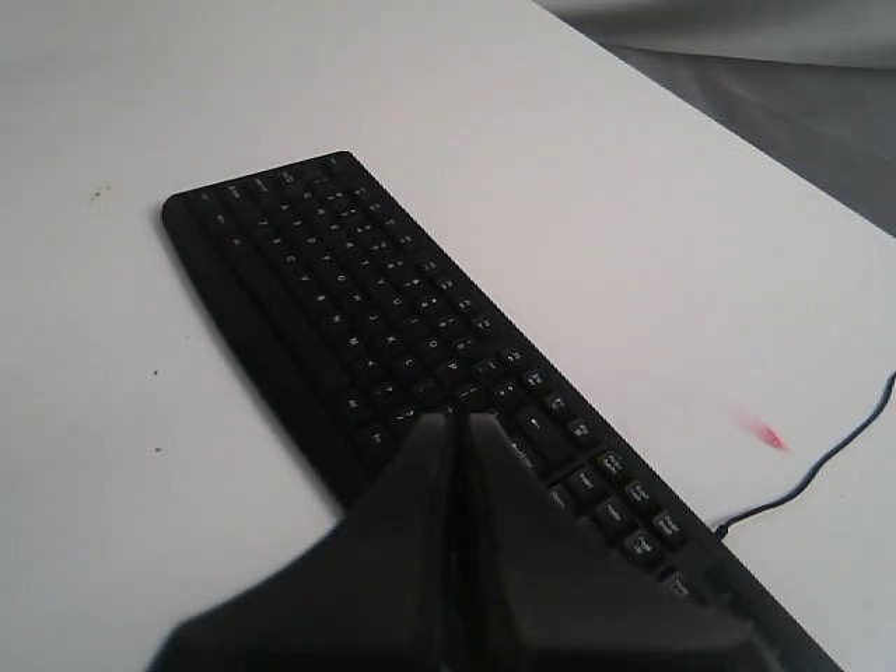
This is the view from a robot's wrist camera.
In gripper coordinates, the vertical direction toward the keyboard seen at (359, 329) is down.
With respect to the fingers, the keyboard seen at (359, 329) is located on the left.
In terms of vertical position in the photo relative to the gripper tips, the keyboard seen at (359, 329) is further up.
